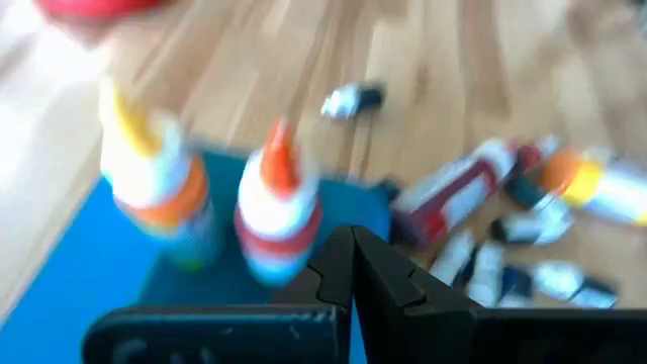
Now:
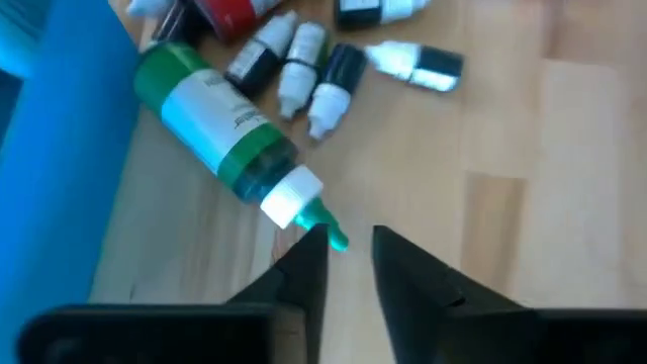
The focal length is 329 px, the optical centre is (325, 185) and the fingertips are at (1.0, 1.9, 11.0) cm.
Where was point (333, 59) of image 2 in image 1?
[507, 277]
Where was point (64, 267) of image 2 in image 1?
out of view
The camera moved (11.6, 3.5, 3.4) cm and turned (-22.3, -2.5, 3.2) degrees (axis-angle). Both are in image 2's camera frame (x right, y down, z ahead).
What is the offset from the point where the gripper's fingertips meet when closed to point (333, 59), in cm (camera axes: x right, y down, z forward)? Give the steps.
Same point in image 1: (507, 277)
Lens distortion: small
Corrected for the turn = (507, 277) rotated by (22.3, 2.5, -3.2) degrees = (523, 136)
Disparity in x = 523 - 333 = 190 px
Pixels from centre = 523 - 325 = 198 px
Depth = (focal length * move right - pixels from centre * move ahead) / disparity = (329 * 11.6 - 198 * 3.4) / 190 = (3816.4 - 673.2) / 190 = 3143.2 / 190 = 16.5 cm
Right of the camera = (x - centre x) * depth / focal length = (333 - 325) * 16.5 / 329 = 0.4 cm
Down from the camera = (y - centre y) * depth / focal length = (59 - 185) * 16.5 / 329 = -6.3 cm
From the fingertips = (right, down, depth) - fingertips = (0.4, -6.3, 16.5) - (1.0, 1.9, 11.0) = (-0.6, -8.2, 5.5) cm
Between the fingers? no
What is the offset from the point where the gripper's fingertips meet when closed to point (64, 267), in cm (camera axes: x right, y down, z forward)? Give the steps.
Same point in image 1: out of view, so can't triangulate
Depth ≈ 13.6 cm
Right of the camera ≈ -11.0 cm
Down from the camera ≈ 3.5 cm
From the fingertips = (right, down, depth) - fingertips = (-11.0, 3.5, 13.6) - (1.0, 1.9, 11.0) = (-12.0, 1.6, 2.6) cm
Between the fingers? no
